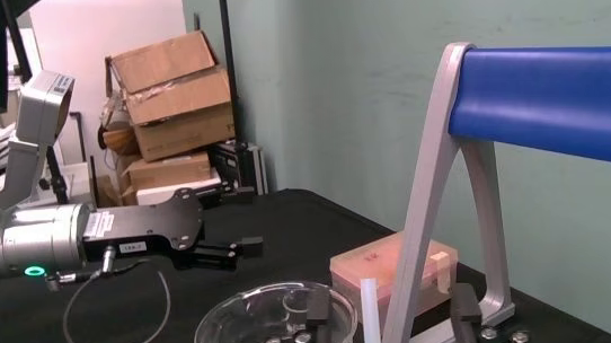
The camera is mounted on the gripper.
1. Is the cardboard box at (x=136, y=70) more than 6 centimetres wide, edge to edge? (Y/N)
Y.
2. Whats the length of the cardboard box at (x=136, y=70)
Roughly 35.4 centimetres.
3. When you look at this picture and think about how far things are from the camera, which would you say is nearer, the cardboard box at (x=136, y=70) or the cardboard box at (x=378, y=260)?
The cardboard box at (x=378, y=260).
